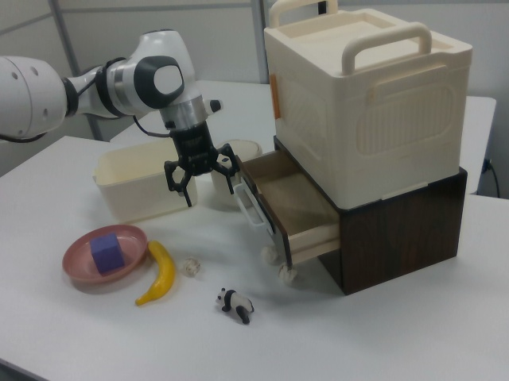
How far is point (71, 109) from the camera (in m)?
0.808
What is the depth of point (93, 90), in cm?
84.5
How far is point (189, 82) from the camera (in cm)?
90.5
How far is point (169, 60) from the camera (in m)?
0.845
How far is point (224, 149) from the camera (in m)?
0.974
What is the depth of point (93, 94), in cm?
84.6
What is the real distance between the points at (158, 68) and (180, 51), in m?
0.089
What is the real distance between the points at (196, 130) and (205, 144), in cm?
3.5
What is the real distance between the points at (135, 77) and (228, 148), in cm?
25.1
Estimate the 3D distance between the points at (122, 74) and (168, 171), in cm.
22.8
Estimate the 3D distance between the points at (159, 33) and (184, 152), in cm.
22.3
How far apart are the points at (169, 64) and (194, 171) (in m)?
0.233
